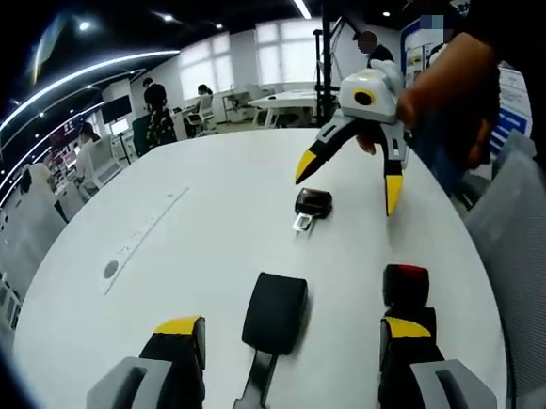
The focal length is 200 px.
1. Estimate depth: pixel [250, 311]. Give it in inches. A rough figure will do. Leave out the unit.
6
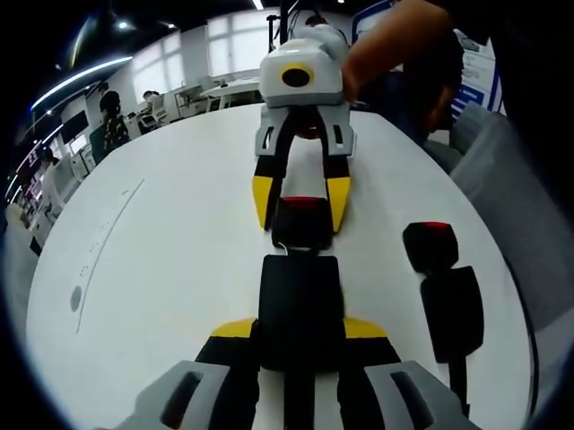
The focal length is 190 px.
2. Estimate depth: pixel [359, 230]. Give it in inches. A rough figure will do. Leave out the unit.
7
